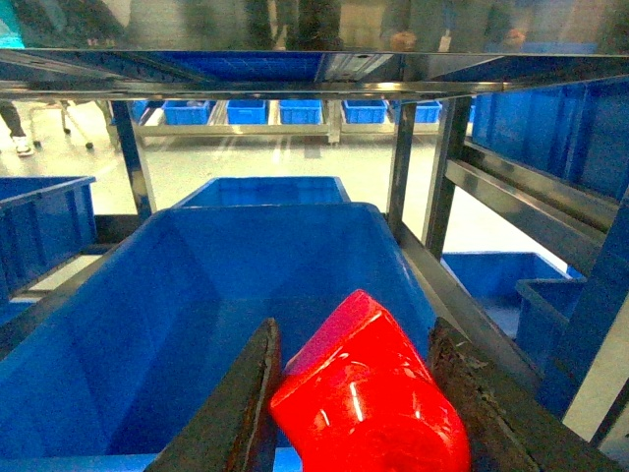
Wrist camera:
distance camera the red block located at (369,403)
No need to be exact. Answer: 7 centimetres
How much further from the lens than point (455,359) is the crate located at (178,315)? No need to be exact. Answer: 53 centimetres
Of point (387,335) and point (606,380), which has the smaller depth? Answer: point (387,335)
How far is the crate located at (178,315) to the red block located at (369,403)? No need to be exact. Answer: 59 centimetres
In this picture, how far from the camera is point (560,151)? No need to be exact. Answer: 65 centimetres
